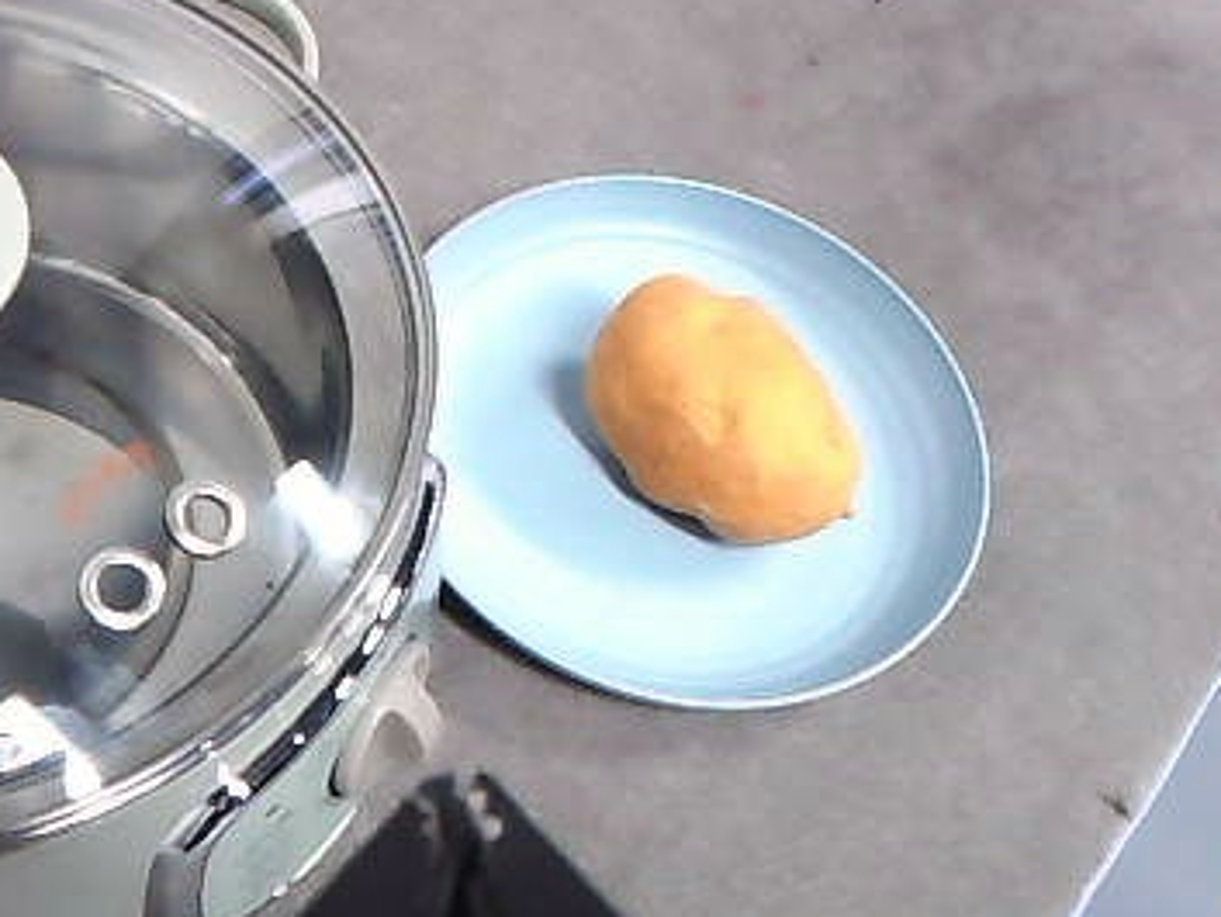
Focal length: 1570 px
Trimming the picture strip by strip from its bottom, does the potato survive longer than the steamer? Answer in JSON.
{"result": "yes"}
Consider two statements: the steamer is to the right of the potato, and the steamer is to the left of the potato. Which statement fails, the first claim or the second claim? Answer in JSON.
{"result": "the first claim"}
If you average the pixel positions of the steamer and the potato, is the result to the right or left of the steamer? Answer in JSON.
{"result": "right"}
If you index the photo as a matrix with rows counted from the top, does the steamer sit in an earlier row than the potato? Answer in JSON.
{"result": "no"}
